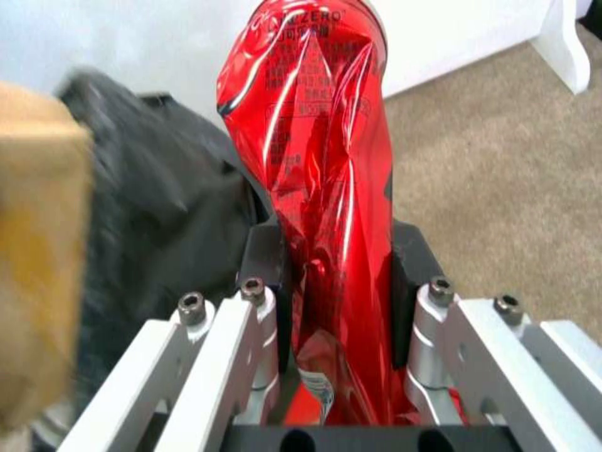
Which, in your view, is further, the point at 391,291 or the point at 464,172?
the point at 464,172

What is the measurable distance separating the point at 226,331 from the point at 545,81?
875mm

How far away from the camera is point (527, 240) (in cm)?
56.9

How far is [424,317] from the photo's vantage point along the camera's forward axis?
8.2cm

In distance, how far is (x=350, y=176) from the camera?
0.09m

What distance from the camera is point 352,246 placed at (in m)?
0.09

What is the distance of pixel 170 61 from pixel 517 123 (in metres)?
0.71

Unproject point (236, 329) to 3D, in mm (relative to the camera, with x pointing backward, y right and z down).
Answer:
(-70, -15, 18)

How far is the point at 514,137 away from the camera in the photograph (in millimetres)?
650

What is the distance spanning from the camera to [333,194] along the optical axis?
9.1 centimetres

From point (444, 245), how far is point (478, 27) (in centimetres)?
37.6

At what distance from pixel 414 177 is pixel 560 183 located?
0.27 metres

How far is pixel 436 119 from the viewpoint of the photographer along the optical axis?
2.311 feet

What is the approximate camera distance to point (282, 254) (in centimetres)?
9.7

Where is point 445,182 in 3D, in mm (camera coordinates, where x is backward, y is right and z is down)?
(-639, 299, -66)

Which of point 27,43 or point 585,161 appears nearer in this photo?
point 27,43

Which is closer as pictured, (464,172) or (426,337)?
(426,337)

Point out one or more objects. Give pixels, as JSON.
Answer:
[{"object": "can", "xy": [320, 156]}]
